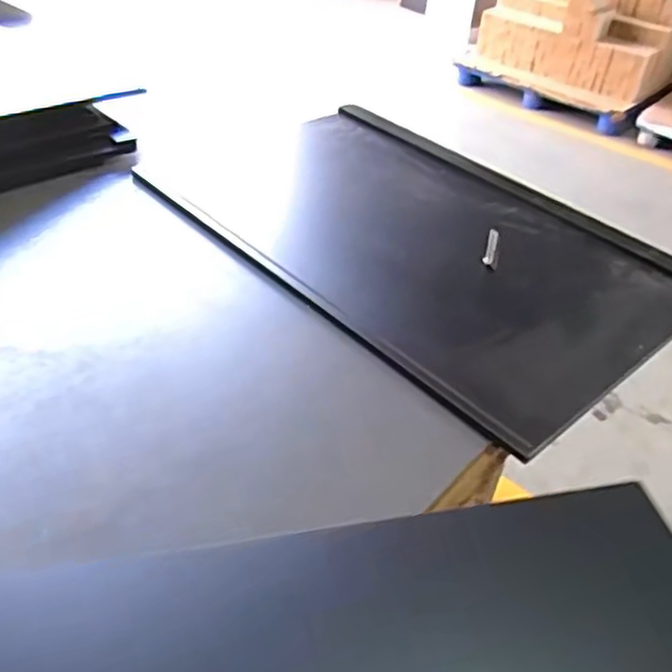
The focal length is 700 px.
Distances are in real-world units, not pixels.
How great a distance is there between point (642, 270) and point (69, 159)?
906 mm

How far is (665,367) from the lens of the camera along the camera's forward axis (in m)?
2.064

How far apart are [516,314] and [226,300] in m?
0.377

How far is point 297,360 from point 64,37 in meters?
1.548

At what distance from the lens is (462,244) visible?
40.81 inches

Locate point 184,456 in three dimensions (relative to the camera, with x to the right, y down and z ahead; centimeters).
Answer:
(-15.7, 12.4, 73.2)

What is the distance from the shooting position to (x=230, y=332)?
0.845 m

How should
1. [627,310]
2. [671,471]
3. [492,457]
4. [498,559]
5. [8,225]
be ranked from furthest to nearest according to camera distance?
[671,471] → [8,225] → [627,310] → [492,457] → [498,559]

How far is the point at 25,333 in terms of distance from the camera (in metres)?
0.825

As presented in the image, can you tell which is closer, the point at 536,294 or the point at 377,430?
the point at 377,430

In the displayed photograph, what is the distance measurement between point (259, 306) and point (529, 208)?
511 millimetres

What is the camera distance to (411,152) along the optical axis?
1.246 meters

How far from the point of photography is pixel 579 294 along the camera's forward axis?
3.154ft

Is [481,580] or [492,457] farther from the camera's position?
[492,457]

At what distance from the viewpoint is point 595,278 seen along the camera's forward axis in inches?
39.45

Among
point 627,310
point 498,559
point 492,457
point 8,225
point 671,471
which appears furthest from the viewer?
point 671,471

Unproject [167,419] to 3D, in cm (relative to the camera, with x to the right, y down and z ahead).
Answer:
(-18.0, 8.9, 75.7)

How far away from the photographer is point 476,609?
24.46 inches

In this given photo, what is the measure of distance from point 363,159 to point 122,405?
68.5cm

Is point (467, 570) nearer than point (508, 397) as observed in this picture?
Yes

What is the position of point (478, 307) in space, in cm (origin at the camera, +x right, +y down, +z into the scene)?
(19.0, -3.8, 92.9)

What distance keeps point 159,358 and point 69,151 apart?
1.637 ft

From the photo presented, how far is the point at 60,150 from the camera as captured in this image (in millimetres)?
1114
